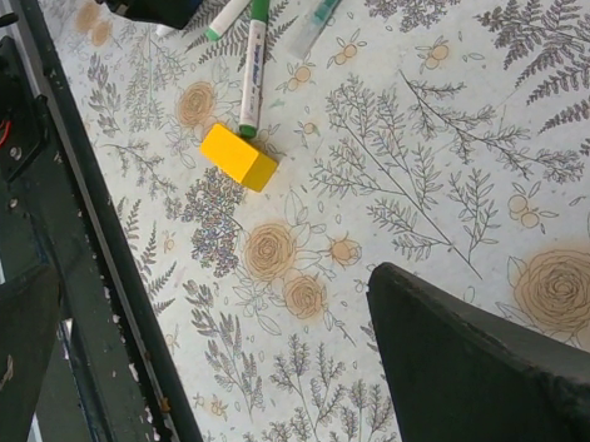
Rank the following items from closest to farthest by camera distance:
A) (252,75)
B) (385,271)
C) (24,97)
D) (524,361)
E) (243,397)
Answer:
(524,361), (385,271), (243,397), (252,75), (24,97)

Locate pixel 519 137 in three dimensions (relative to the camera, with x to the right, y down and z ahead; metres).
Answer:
(0.118, -0.045, 0.308)

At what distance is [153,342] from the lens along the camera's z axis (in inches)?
16.00

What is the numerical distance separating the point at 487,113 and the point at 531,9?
0.207ft

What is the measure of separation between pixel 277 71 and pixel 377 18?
79mm

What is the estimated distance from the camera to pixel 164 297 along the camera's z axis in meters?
0.407

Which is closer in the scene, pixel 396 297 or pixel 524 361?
pixel 524 361

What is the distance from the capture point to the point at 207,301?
38.6cm

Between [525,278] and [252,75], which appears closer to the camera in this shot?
[525,278]

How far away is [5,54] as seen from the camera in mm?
604

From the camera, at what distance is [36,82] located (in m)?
0.563

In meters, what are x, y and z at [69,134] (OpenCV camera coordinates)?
(-0.228, -0.087, 0.519)

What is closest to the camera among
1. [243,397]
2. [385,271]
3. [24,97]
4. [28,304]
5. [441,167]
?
[28,304]

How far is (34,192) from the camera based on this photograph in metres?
0.520

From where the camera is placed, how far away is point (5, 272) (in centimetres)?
51.6

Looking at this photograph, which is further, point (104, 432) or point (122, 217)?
point (122, 217)

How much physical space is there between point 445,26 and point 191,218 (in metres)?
0.218

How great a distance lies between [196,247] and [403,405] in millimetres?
292

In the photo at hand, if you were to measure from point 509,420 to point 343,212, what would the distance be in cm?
26.7

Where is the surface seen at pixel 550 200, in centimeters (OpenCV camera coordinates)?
(12.8, -1.0, 29.5)

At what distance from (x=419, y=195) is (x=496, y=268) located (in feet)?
0.192

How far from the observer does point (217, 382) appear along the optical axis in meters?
0.367

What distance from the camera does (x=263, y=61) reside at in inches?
16.09
